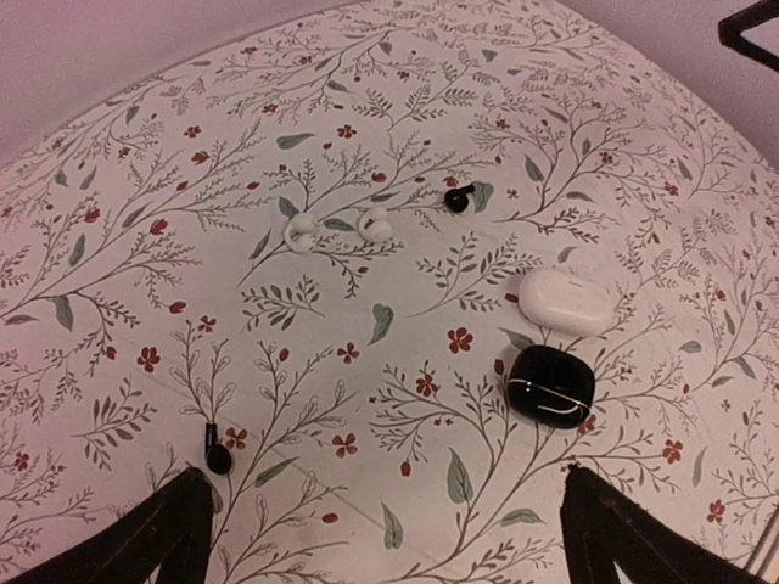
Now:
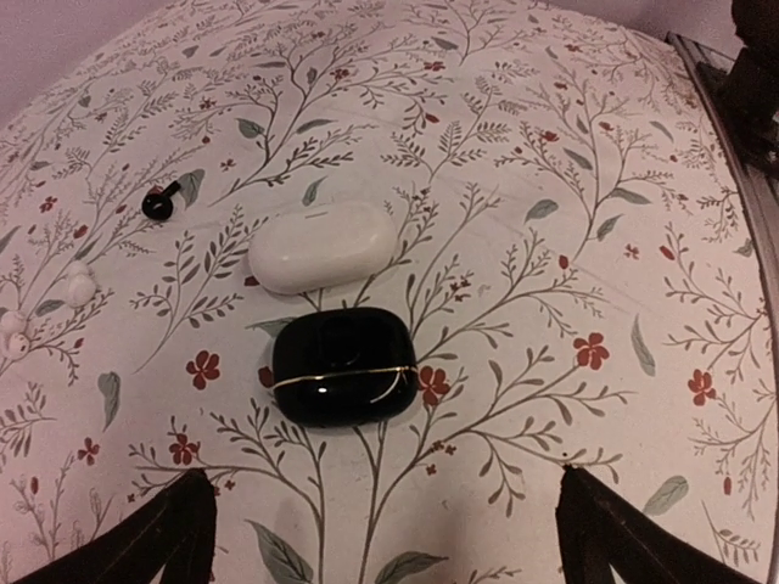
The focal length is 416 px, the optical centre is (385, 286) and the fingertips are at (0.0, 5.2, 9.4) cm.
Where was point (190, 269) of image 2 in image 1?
[469, 264]
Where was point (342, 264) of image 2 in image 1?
[573, 324]
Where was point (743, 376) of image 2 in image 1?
[742, 522]
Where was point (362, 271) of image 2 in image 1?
[579, 332]
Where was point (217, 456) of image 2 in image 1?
[448, 400]
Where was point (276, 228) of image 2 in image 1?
[549, 279]
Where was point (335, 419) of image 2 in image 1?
[528, 412]
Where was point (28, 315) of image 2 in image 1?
[315, 221]
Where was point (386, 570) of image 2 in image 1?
[512, 513]
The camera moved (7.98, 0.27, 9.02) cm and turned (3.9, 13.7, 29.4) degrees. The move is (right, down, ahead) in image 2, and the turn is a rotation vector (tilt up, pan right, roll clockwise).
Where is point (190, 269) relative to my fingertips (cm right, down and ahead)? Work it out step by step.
Same point in image 1: (469, 264)
Lens distortion: too large to triangulate
Estimated depth: about 19.2 cm
Right of the camera: about -9.8 cm
Down from the camera: about -0.8 cm
Offset = (right, down, depth) - fingertips = (-9.8, -0.8, 19.2) - (0.0, 5.2, 9.4) = (-9.8, -6.0, 9.8) cm
Between the fingers? no
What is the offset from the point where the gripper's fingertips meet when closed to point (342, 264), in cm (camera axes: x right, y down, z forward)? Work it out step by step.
Same point in image 1: (573, 324)
Lens distortion: too large to triangulate
Estimated depth: about 17.2 cm
Right of the camera = (x - centre x) * depth / focal length = (342 - 385) * 17.2 / 416 = -1.8 cm
Down from the camera = (y - centre y) * depth / focal length = (264 - 286) * 17.2 / 416 = -0.9 cm
Offset = (right, down, depth) - fingertips = (-1.8, -0.9, 17.2) - (0.0, 5.2, 9.4) = (-1.8, -6.1, 7.8) cm
Between the fingers? no
